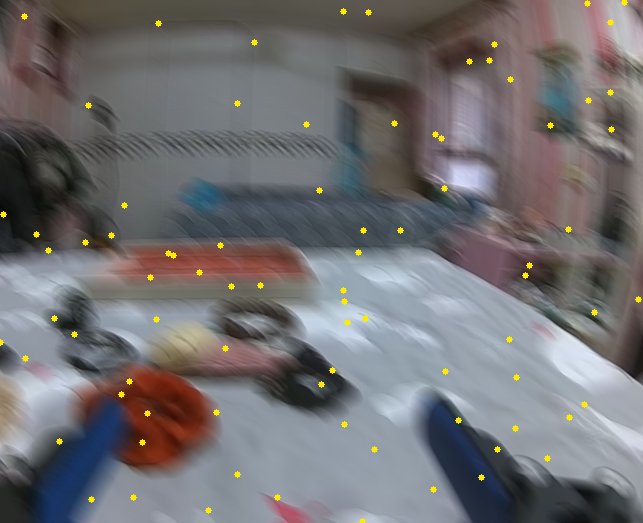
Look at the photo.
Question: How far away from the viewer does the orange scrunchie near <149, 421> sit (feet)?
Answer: 0.6ft

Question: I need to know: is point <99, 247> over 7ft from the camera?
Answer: yes

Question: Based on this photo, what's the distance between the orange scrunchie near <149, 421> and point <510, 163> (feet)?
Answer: 9.4ft

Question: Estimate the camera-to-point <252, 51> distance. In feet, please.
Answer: 11.0ft

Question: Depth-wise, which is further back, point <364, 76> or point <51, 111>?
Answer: point <364, 76>

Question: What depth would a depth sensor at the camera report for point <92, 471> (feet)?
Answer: 0.2ft

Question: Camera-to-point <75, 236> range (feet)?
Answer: 8.9ft

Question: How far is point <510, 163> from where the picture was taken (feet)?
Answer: 7.9ft

